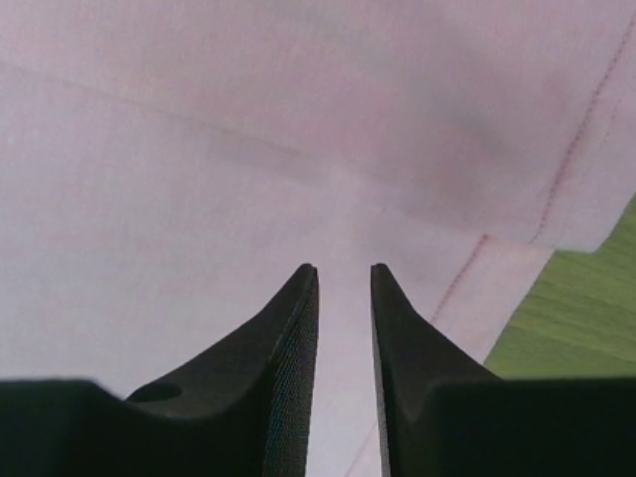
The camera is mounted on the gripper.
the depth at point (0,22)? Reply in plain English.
I'd say 15.5 cm.

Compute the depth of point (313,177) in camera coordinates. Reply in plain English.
Roughly 17.4 cm.

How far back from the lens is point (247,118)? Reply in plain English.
Estimated at 16.5 cm.

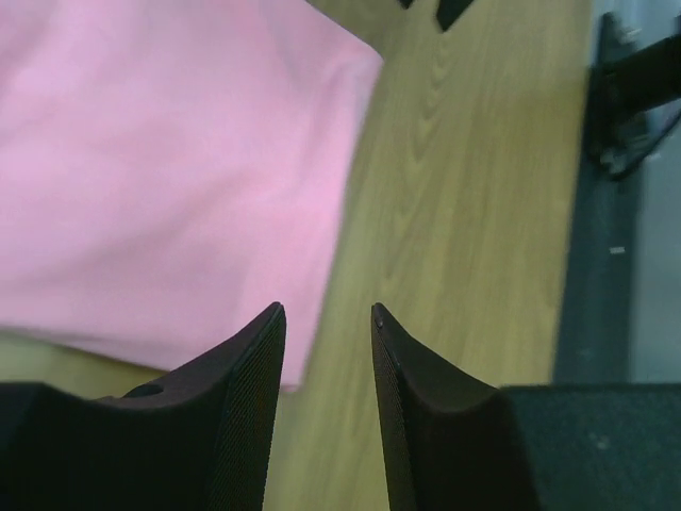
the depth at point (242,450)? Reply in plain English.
I'd say 8.8 cm.

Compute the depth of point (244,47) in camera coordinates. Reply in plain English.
Roughly 24.5 cm.

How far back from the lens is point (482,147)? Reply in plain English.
Estimated at 35.1 cm.

